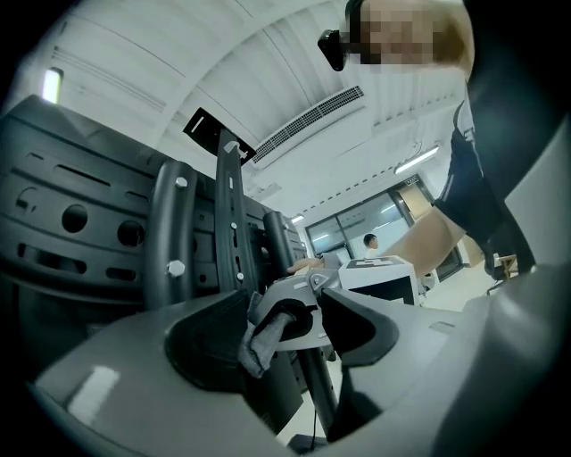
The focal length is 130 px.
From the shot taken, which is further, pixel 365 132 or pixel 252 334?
pixel 365 132

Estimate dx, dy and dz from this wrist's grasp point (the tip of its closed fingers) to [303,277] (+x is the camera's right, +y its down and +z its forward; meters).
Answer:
(0.014, 0.004, 0.034)

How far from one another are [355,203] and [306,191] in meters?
1.579

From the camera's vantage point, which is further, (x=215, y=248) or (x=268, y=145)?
(x=268, y=145)

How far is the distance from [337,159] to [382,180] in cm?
202.7

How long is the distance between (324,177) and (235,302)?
9.127 ft

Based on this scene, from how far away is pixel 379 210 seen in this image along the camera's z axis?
3.210 meters

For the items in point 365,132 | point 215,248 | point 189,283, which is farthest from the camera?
point 365,132

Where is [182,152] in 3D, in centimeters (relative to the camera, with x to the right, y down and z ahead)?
(-120.7, -87.8, 125.3)

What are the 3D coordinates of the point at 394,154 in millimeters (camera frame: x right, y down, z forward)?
(2391, -1545, 2228)

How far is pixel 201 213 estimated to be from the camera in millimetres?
194

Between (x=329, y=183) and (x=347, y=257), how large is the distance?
1989 millimetres

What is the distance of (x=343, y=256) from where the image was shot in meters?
3.421

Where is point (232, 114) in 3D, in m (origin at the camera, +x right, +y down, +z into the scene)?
(-0.533, -1.147, 1.100)

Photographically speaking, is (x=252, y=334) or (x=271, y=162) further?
(x=271, y=162)

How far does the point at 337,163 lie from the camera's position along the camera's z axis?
224.1cm

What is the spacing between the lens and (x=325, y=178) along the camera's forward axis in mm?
2588

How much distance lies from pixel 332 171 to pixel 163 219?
2.752 metres

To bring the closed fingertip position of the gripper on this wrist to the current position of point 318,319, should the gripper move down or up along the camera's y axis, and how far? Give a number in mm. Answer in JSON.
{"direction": "down", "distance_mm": 53}

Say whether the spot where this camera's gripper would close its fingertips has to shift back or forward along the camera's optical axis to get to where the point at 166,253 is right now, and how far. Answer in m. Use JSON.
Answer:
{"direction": "back", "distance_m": 0.020}

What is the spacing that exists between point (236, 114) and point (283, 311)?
1654 millimetres

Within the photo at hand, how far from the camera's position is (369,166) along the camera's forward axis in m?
2.500

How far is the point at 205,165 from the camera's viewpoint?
155.9cm

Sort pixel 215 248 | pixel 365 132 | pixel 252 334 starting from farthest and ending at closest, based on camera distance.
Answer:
pixel 365 132 → pixel 215 248 → pixel 252 334

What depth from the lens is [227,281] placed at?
0.577 feet

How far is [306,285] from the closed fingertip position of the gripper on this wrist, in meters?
0.037

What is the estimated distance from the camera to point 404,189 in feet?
9.115
